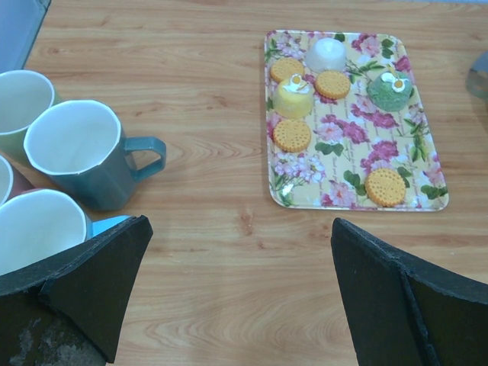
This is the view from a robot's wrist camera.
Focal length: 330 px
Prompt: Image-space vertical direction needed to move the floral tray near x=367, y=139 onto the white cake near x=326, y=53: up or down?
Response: up

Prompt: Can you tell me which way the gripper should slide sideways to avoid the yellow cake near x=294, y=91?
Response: left

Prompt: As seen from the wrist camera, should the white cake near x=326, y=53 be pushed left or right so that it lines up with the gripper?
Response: left

